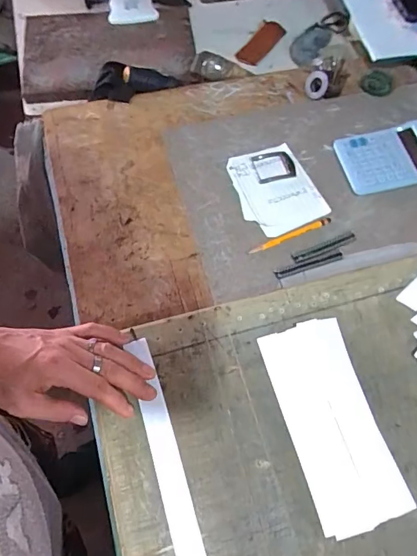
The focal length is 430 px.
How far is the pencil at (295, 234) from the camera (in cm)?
54.3
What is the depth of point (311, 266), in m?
0.525
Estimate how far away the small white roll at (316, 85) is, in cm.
65.1
